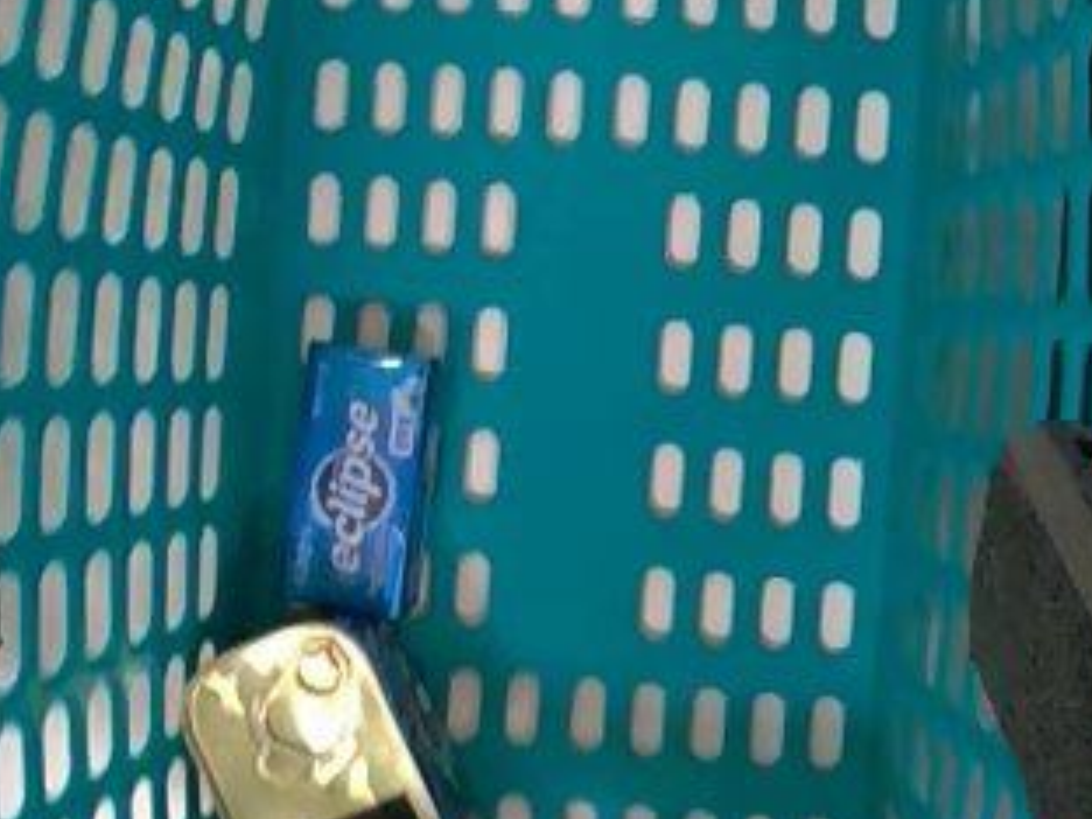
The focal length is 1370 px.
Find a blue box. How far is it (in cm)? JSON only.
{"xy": [362, 432], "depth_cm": 39.5}
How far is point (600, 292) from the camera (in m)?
0.414
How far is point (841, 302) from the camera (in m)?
0.410
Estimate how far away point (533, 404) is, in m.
0.416
